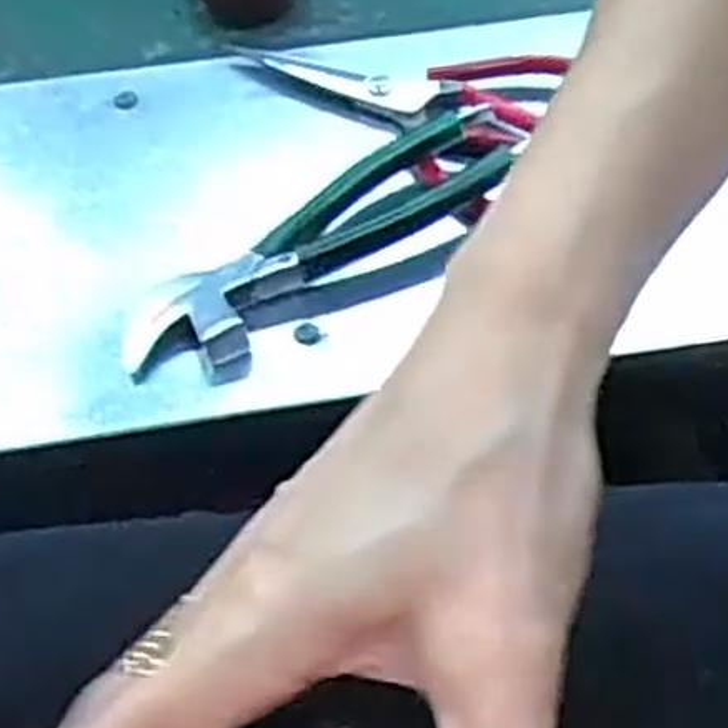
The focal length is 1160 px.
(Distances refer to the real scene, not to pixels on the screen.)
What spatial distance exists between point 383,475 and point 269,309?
0.875 ft

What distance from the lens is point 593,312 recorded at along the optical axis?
22.6 cm

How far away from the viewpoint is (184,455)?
0.46m

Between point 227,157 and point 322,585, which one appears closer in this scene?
point 322,585

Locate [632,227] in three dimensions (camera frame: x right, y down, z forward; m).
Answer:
(0.054, -0.027, 0.231)

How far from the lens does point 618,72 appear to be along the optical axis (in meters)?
0.25

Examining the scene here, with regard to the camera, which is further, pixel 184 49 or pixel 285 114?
pixel 184 49

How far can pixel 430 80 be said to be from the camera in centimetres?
55.3

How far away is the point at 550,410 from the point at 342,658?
0.201 ft

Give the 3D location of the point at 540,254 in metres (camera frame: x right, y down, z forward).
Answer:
(0.035, -0.022, 0.230)

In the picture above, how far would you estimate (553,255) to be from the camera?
229mm

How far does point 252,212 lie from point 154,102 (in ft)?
0.24

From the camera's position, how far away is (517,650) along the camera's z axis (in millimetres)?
205

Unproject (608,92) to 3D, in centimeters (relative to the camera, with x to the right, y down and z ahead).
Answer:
(5.2, -5.8, 24.5)

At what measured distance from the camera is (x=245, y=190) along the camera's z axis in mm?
591

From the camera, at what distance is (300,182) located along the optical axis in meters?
0.58

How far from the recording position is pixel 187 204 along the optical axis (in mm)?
598

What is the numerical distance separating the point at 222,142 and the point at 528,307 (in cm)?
37.5

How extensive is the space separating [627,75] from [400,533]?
0.11 meters

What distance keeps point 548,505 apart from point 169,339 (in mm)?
274

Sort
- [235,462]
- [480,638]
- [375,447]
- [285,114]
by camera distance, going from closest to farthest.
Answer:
1. [480,638]
2. [375,447]
3. [235,462]
4. [285,114]

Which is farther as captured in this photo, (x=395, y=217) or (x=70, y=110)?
(x=70, y=110)

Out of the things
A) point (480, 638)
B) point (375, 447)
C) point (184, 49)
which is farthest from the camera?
point (184, 49)
